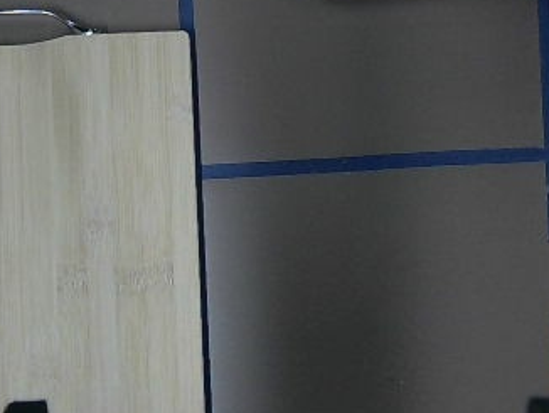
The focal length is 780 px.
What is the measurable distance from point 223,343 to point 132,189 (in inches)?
4.72

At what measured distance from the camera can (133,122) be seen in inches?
20.16

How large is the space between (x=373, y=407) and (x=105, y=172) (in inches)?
9.37

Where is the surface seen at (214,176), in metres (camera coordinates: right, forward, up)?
(-0.040, 0.524, 0.020)

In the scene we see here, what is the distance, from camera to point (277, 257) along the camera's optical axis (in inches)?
20.90

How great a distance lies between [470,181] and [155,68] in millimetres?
223

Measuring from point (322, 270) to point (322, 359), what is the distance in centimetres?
6.0

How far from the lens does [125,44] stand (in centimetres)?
50.9

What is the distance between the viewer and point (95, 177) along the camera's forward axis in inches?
20.20

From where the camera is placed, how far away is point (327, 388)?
54.0 cm

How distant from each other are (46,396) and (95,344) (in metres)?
0.047

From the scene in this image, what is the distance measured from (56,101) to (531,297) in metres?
0.341

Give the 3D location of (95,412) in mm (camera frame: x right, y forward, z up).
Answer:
(-119, 524, -136)

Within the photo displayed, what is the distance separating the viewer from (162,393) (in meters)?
0.527

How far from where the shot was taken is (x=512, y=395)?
0.545m

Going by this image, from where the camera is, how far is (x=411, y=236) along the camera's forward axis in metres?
0.533

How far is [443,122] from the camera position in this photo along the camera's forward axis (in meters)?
0.528

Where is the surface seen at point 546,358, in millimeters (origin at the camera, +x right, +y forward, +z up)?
(180, 543, -100)
